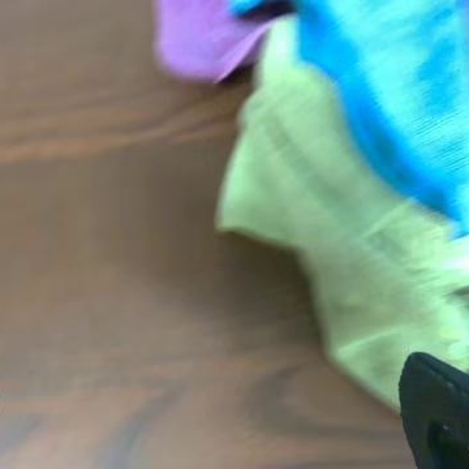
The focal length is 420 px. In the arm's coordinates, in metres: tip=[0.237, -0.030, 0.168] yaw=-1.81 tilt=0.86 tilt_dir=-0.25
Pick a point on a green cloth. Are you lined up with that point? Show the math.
Green cloth: pixel (414, 288)
Spot straight below the gripper: (185, 412)
Error right in the image: about 0.119 m
Error up in the image: about 0.058 m
Image right, in the arm's axes = (cos(yaw), sin(yaw)) = (cos(-1.81), sin(-1.81)) = (-0.237, -0.972)
Image up, in the arm's axes = (-sin(yaw), cos(yaw)) = (0.972, -0.237)
Move = error right * image right + error up * image up = 0.119 * (-0.237, -0.972) + 0.058 * (0.972, -0.237) = (0.028, -0.129) m
New position = tip + move = (0.237, -0.030) + (0.028, -0.129) = (0.265, -0.159) m
Length of the move = sqrt(0.028^2 + (-0.129)^2) = 0.132 m
Lined up (within 0.02 m)? 0.132 >= 0.02, so no
